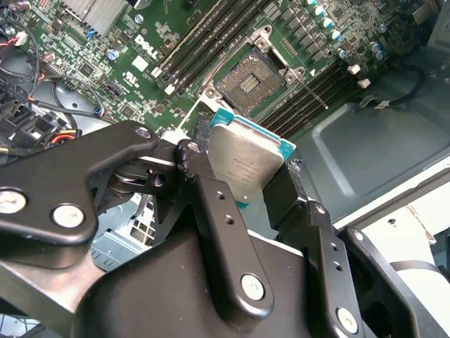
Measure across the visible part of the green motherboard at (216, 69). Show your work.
Real size ≈ 35.6 cm
Edge pixels: (46, 69), (385, 69)
Size in the image = 385 - 46 = 339 px
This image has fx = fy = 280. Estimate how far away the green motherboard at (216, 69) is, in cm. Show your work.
Distance from the camera = focal length · real size / size in the image = 280 · 35.6 / 339 = 29.4 cm
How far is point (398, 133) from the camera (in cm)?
23.7
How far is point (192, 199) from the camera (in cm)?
8.9
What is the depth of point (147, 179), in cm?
10.6
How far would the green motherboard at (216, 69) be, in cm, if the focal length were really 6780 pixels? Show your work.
Distance from the camera = focal length · real size / size in the image = 6780 · 35.6 / 339 = 712.0 cm
